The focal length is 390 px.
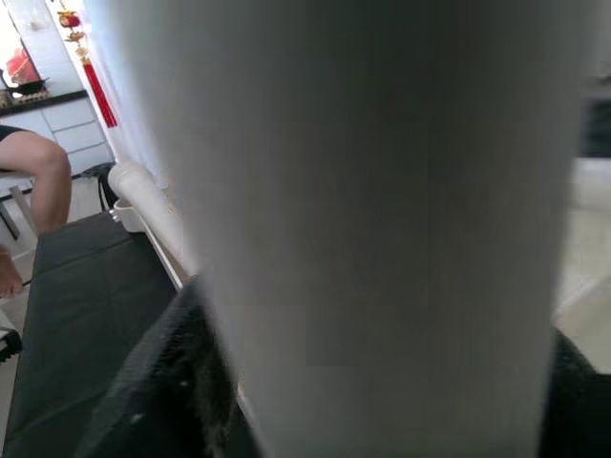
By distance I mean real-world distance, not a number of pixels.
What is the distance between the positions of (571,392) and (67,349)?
37.7 centimetres

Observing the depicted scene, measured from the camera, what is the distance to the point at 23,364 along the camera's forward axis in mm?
333

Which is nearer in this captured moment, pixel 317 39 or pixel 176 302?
pixel 317 39

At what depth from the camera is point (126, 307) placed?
37.4 centimetres

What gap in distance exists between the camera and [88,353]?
0.33 m

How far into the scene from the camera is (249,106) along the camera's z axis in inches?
1.73

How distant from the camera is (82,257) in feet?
1.61

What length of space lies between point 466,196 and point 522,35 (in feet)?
0.06

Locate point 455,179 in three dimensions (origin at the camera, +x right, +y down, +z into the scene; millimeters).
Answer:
(17, -6, 44)

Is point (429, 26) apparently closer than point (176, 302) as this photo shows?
Yes

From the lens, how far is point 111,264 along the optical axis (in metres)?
0.46

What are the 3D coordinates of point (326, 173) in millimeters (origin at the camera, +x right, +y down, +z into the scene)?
(3, -7, 45)

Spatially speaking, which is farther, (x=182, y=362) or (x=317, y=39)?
(x=182, y=362)

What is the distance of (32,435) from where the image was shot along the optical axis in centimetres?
26.7

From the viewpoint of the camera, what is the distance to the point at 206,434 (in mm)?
65

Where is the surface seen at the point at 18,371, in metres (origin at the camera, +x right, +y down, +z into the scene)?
(-0.238, 0.117, 0.328)

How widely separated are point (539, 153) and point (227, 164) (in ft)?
0.12

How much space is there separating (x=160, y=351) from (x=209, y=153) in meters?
0.04

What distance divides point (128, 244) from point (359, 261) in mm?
505

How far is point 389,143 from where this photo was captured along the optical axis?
0.04m
